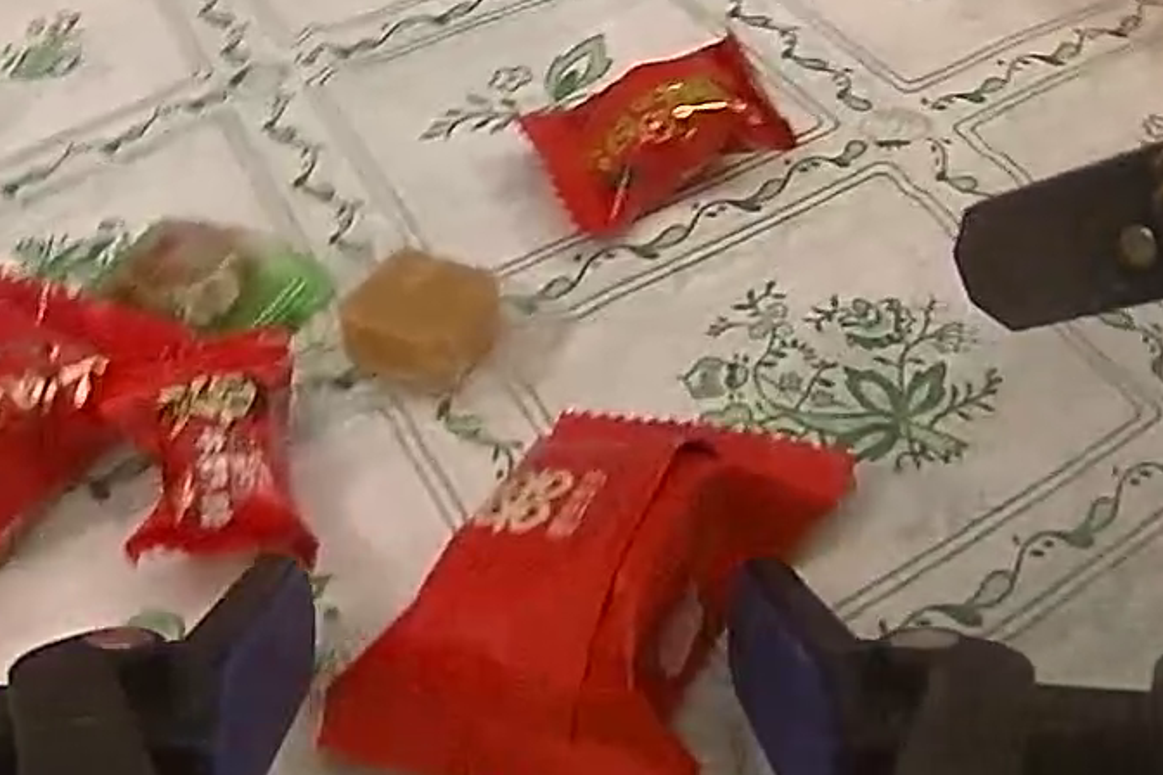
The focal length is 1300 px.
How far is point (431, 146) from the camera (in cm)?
25.2
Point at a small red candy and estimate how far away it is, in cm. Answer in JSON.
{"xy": [215, 467], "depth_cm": 17.7}
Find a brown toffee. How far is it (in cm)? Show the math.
Position in the image: (417, 317)
Edges: (341, 297), (498, 346)
Size in the image = sqrt((498 - 341)^2 + (346 - 297)^2) = 164 px
Actual size ≈ 2.6 cm
Depth = focal length * actual size / size in the image = 1300 * 2.6 / 164 = 20.6 cm
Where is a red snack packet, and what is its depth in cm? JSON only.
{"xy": [587, 606], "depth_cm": 14.2}
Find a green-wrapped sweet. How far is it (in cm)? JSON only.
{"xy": [224, 282], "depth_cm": 21.2}
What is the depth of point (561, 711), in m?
0.139
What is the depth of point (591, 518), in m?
0.151
